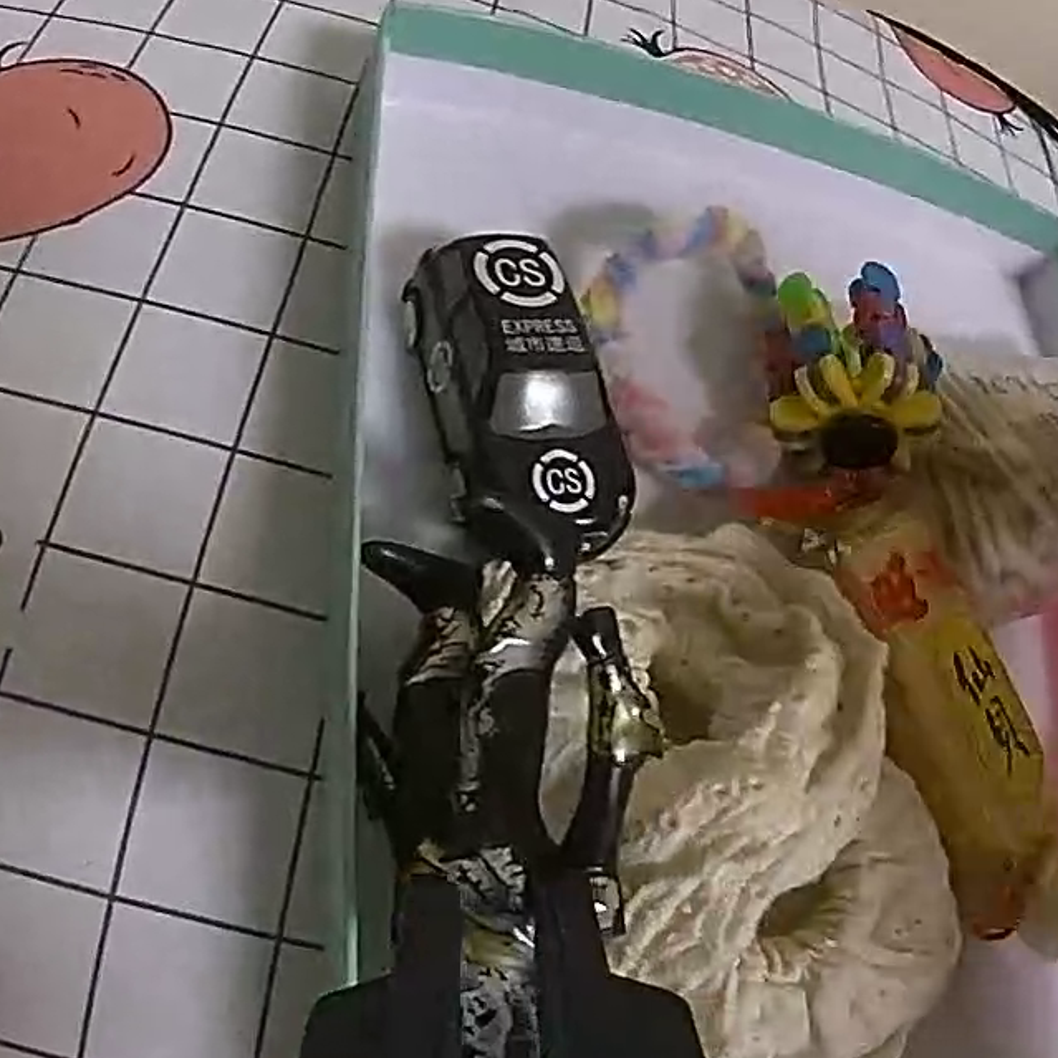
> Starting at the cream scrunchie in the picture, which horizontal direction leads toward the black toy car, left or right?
left
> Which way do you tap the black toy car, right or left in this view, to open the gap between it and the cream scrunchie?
left
